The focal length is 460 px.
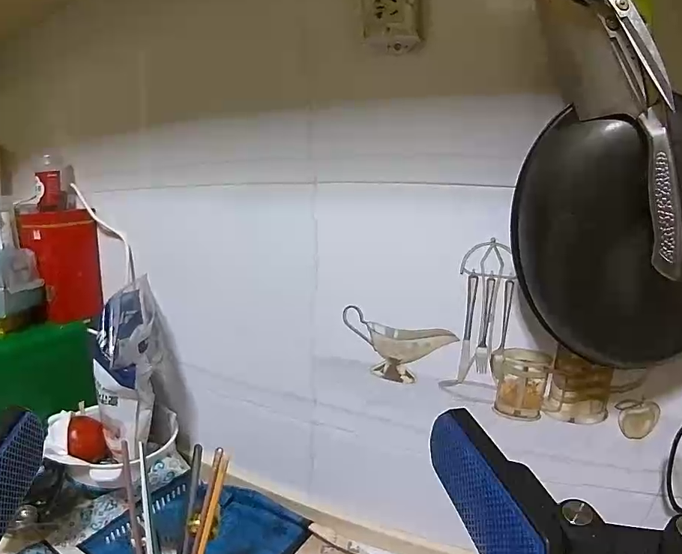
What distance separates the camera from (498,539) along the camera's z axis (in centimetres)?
8.3

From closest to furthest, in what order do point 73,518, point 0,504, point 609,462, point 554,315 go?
1. point 0,504
2. point 554,315
3. point 609,462
4. point 73,518

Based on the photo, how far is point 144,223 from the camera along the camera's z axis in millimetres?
653

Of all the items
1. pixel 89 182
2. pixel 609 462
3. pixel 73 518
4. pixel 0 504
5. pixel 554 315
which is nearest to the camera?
pixel 0 504

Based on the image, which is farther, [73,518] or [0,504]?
[73,518]

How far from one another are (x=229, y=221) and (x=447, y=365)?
32.0 centimetres

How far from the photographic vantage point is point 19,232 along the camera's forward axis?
0.67 meters

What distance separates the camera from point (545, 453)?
445 millimetres

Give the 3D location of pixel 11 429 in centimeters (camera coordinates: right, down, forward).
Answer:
(-7.4, 3.6, 8.2)

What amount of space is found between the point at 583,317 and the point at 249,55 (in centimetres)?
46.2

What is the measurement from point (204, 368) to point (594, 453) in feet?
1.76

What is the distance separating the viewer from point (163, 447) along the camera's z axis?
59.9 centimetres

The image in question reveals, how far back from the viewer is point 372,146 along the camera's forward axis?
47.4 cm

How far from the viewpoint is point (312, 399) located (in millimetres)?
572

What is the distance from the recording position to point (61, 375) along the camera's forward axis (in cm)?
64.4

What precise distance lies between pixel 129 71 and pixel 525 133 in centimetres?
56.7

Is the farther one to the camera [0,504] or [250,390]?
[250,390]

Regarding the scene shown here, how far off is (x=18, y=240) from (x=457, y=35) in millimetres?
752

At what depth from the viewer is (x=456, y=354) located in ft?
1.57

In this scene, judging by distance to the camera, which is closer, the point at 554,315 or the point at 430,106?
the point at 554,315

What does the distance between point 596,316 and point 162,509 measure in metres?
0.62

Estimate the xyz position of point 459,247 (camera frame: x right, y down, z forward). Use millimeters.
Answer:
(121, -29, 456)

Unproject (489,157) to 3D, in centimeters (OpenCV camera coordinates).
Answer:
(14.8, -11.3, 42.3)
